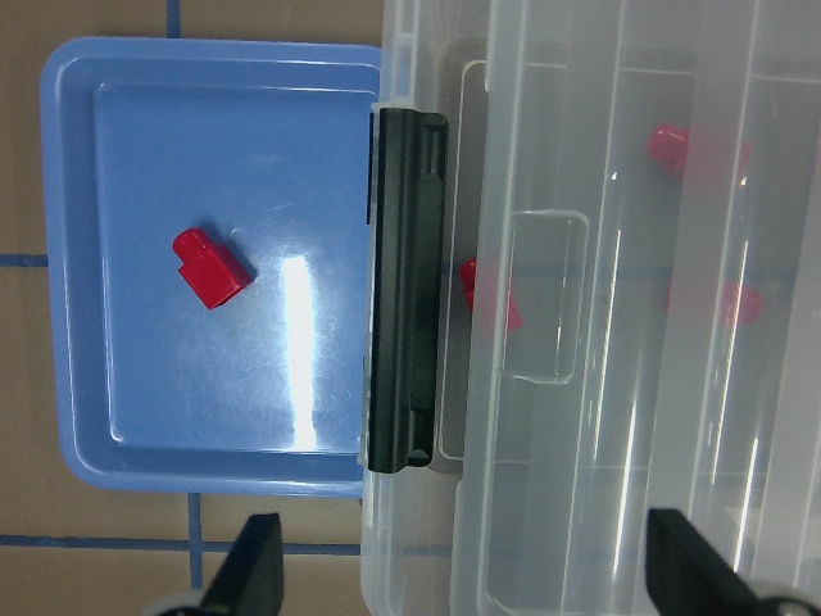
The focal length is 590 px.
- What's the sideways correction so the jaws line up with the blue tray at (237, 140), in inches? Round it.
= left by 6
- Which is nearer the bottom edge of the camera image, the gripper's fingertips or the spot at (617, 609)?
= the spot at (617, 609)
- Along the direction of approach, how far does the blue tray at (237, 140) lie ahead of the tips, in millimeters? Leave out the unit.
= 300
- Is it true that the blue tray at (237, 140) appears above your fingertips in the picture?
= yes
